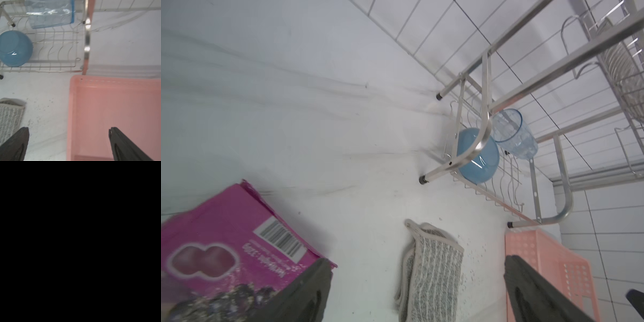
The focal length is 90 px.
The sideways correction needed to align the end effector with the cloth at (2, 122) is 22.8 centimeters to the left.
Depth-wise, along the approach, the cloth at (2, 122) lies in front of the fingers by 14.6 centimeters.
